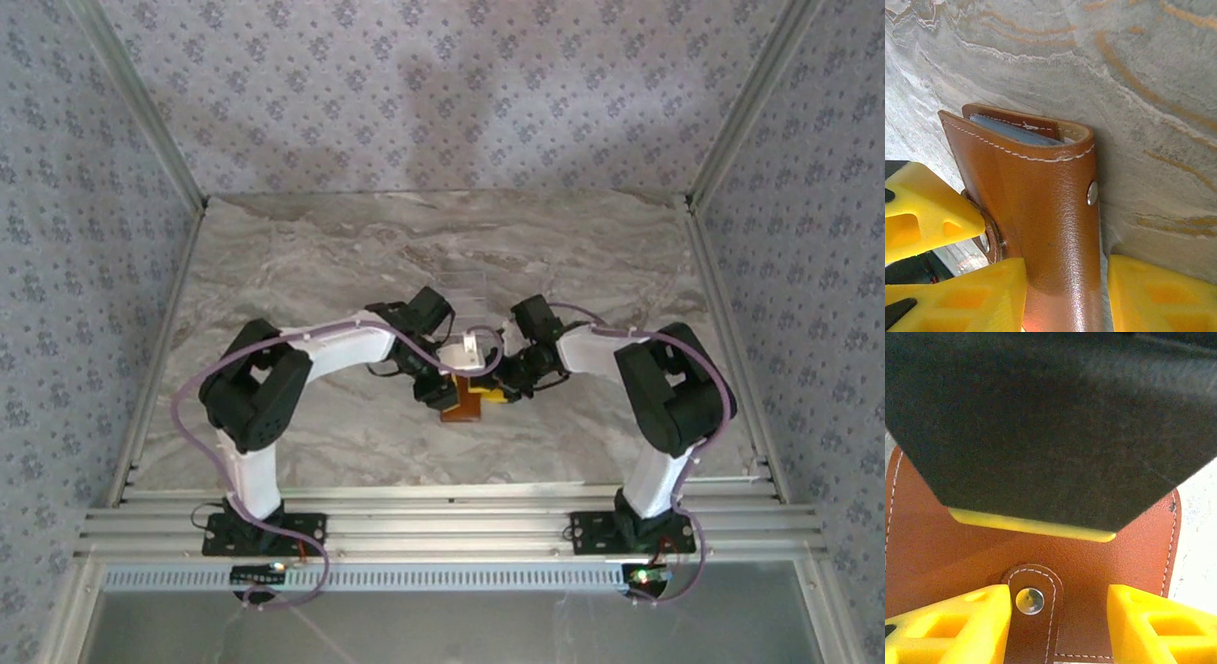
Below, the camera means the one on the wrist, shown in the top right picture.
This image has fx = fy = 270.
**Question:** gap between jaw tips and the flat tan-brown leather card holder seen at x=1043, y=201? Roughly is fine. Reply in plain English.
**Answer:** Straight-line range from the fingertips to the flat tan-brown leather card holder seen at x=1043, y=201: 4 cm.

